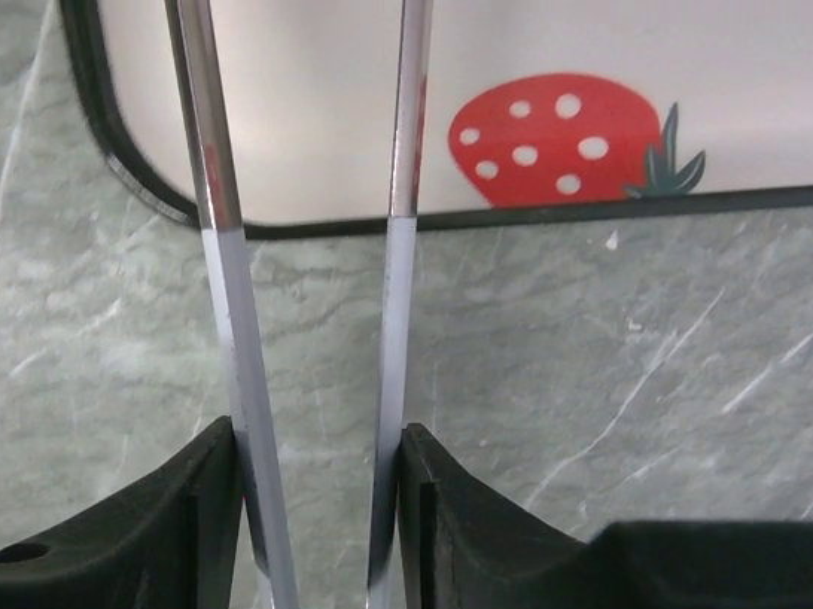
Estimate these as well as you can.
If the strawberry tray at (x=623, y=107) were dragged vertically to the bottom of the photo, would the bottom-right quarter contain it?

yes

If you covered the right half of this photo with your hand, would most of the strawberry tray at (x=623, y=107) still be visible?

no

